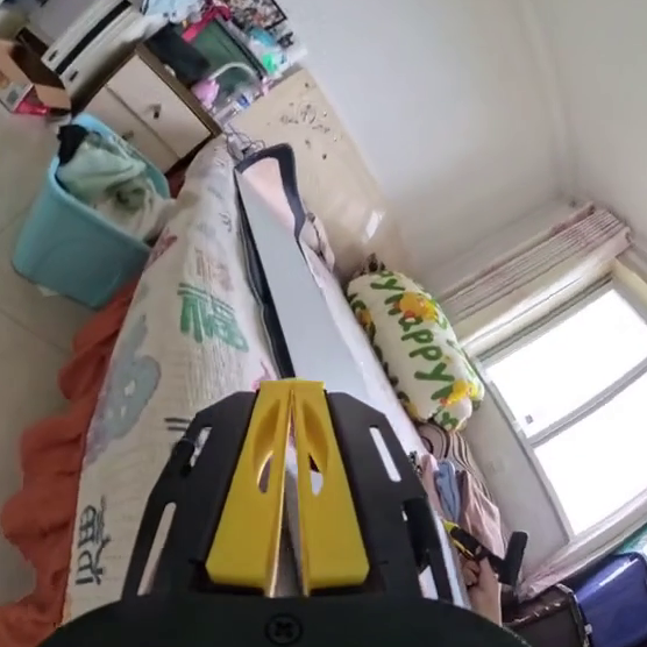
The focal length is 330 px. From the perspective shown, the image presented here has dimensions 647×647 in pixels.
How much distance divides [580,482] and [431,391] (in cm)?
126.6

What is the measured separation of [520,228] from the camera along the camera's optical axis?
2609 mm

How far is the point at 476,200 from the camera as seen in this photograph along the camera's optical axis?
98.37 inches

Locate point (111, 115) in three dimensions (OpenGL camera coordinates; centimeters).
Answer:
(-85.7, 92.0, -106.0)

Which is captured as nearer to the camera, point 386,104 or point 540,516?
point 540,516

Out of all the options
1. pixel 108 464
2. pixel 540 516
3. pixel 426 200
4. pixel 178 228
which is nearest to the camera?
pixel 108 464

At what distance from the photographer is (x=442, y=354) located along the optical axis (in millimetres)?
1747

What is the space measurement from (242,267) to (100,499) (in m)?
0.487

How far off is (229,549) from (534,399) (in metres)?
2.570

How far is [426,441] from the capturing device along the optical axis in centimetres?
169.9

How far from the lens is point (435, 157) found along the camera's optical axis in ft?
7.181

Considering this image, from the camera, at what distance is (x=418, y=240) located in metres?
2.649

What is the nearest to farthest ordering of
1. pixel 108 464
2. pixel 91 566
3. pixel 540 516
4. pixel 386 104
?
pixel 91 566
pixel 108 464
pixel 540 516
pixel 386 104

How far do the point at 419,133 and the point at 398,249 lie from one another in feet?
3.044

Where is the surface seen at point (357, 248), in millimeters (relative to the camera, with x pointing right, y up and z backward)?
(259, 564, -2440)

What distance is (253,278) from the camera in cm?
60.2

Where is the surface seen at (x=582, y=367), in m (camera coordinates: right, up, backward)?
(1.915, -0.243, -1.979)

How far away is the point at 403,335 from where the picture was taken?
1.837m

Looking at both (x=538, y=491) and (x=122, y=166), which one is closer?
(x=122, y=166)

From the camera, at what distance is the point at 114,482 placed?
212 millimetres

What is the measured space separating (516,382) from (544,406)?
286 millimetres

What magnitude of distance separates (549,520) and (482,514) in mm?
1192
